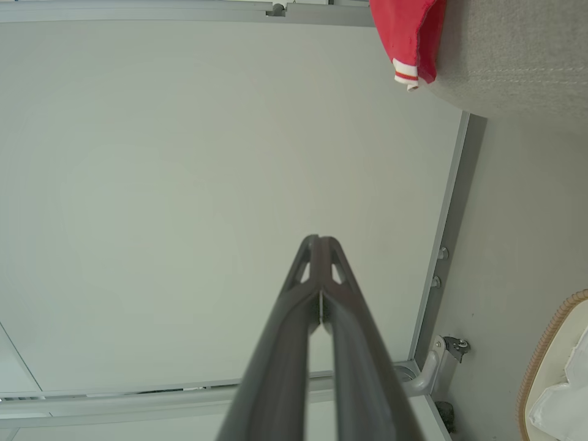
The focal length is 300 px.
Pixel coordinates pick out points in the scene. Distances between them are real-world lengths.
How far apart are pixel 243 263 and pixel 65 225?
0.421 metres

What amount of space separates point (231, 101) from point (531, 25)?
0.557 m

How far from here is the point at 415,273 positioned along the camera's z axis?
820 millimetres

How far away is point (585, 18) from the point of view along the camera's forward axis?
14.5cm

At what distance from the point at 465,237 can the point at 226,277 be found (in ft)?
2.211

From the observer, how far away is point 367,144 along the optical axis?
27.00 inches

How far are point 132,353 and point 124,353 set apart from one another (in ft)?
0.075

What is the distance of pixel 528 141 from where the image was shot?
0.612 metres

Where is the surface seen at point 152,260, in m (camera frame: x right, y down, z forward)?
(-0.356, 0.101, 0.771)

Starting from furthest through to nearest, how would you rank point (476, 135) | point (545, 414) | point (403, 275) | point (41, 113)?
point (403, 275) > point (476, 135) > point (41, 113) > point (545, 414)

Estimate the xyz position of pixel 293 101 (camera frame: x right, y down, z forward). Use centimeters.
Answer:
(-0.1, -24.8, 65.1)

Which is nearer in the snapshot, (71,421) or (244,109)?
(244,109)

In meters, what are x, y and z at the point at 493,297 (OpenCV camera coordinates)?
(0.491, 0.187, 0.689)

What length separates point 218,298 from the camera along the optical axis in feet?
2.713

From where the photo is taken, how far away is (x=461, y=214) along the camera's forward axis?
0.805 metres

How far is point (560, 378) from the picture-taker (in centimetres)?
36.6

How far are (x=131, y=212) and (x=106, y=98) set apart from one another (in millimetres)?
244

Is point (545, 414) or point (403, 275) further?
point (403, 275)

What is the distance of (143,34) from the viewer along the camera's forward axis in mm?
600

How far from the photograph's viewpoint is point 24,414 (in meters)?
0.885

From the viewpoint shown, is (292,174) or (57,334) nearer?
(292,174)

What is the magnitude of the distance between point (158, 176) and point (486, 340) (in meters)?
0.890

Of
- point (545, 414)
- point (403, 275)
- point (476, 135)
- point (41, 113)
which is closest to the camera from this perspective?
point (545, 414)
